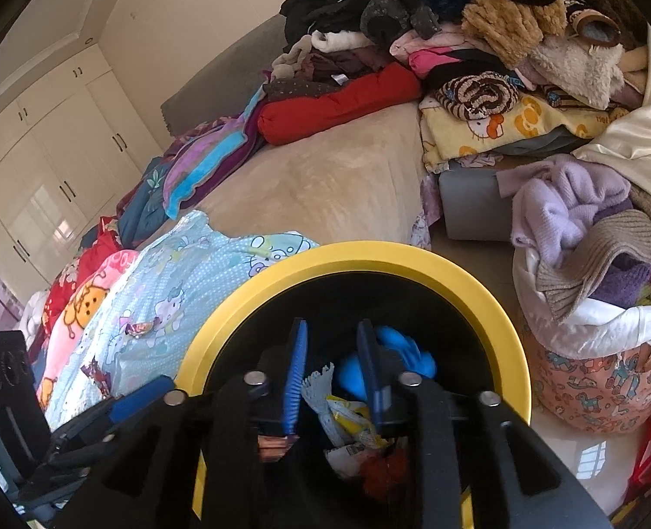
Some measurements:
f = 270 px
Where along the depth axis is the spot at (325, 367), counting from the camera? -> 34.3 cm
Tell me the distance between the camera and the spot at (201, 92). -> 149.6 cm
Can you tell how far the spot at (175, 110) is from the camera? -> 172.1 cm
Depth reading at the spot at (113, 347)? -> 38.9 cm
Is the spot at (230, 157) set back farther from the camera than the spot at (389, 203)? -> Yes
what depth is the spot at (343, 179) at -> 46.5 cm
